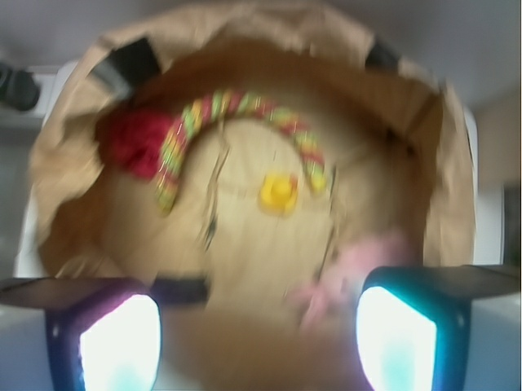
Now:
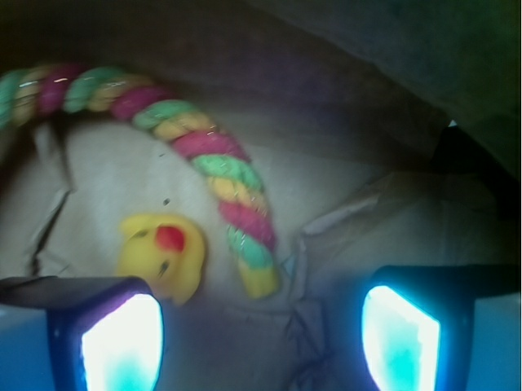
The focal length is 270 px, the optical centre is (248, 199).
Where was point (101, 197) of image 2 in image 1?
[243, 152]
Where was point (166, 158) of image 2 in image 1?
[273, 134]
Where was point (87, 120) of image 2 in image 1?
[234, 115]
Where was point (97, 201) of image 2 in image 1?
[241, 154]
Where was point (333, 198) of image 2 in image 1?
[349, 152]
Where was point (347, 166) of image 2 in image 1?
[354, 139]
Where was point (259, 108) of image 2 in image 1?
[316, 112]
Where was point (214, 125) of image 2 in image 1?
[299, 119]
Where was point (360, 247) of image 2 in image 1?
[361, 173]
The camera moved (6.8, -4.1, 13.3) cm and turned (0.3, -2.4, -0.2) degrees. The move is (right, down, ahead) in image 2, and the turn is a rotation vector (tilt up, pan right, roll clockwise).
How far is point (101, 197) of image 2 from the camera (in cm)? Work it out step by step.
Match in image 1: (243, 152)
Lens distortion: small
Without the rotation = (243, 152) rotated by (-0.3, 2.4, 0.2) degrees = (254, 153)
Disparity in x = 254 − 101 = 153 px
Pixels from centre = 254 − 248 = 6 px
Depth = (focal length × move right − pixels from centre × move ahead) ÷ disparity = (270 × 6.8 − 6 × 13.3) ÷ 153 = (1836 − 79.8) ÷ 153 = 1756.2 ÷ 153 = 11.5 cm
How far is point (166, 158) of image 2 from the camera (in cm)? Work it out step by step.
Match in image 1: (273, 134)
Lens distortion: small
Without the rotation = (273, 134) rotated by (-0.3, 2.4, 0.2) degrees = (285, 135)
Disparity in x = 285 − 166 = 119 px
Pixels from centre = 285 − 248 = 37 px
Depth = (focal length × move right − pixels from centre × move ahead) ÷ disparity = (270 × 6.8 − 37 × 13.3) ÷ 119 = (1836 − 492.1) ÷ 119 = 1343.9 ÷ 119 = 11.3 cm
